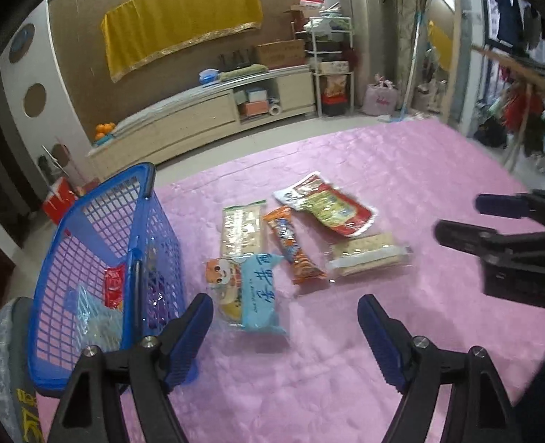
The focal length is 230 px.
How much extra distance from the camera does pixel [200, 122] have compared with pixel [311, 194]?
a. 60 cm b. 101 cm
b.
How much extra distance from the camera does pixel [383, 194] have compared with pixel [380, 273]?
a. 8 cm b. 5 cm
a.
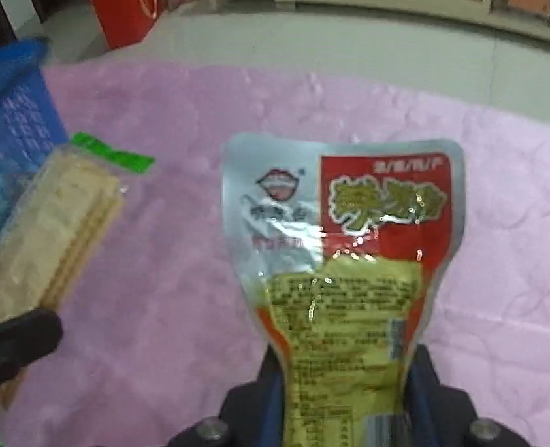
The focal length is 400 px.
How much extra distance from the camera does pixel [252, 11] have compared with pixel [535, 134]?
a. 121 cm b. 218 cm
a.
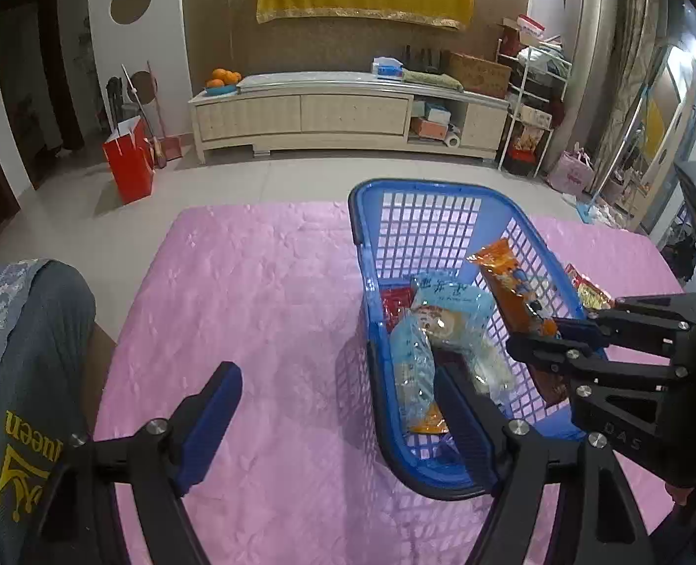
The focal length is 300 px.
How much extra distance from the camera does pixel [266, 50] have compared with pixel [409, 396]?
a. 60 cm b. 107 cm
b.
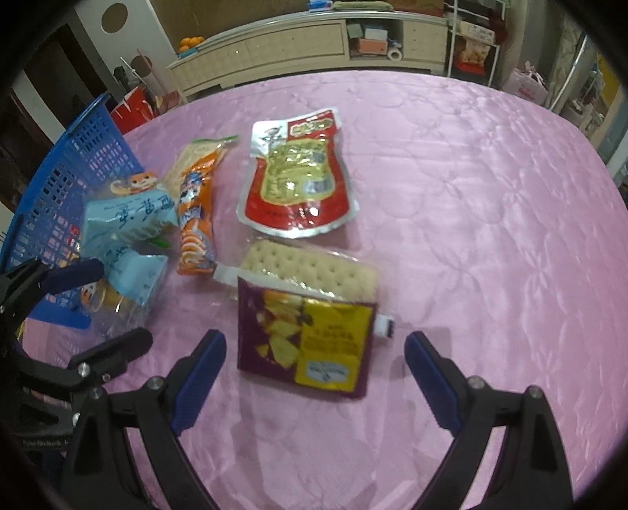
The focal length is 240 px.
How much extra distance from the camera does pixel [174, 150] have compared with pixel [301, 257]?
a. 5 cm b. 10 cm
b.
